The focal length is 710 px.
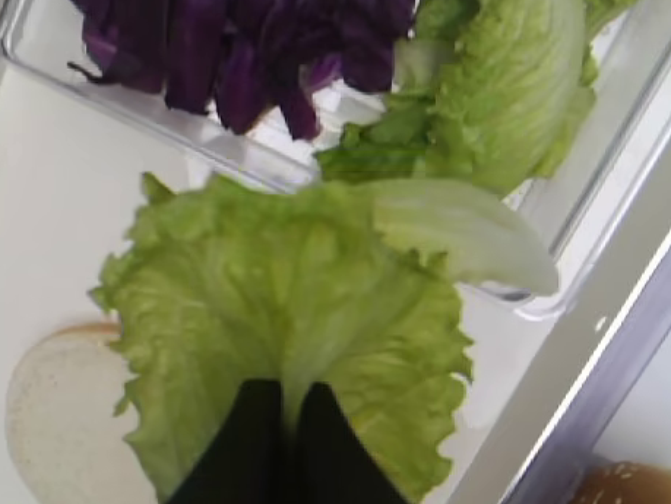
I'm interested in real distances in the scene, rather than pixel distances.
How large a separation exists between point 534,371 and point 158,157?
0.17 meters

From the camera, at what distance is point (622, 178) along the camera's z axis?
26.3 cm

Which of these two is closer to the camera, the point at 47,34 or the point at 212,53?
the point at 212,53

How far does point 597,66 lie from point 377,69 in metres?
0.07

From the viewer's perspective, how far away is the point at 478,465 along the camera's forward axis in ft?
0.94

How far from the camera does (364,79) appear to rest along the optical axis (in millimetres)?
249

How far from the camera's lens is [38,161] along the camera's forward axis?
0.915 ft

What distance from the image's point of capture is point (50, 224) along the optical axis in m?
0.28

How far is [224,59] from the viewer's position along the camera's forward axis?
241 mm

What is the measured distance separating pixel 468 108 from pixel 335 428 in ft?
0.52

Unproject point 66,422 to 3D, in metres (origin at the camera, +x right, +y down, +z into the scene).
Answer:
(-0.109, 0.069, 0.285)

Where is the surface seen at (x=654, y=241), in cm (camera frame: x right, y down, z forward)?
(11.4, -0.4, 26.6)

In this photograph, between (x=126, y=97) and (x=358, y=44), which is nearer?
(x=358, y=44)

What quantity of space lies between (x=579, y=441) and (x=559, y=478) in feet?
0.06

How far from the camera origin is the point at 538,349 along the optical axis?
0.28 m

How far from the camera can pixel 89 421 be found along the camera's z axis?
0.28 metres

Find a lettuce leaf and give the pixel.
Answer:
(285, 300)

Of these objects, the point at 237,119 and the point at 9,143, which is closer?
the point at 237,119
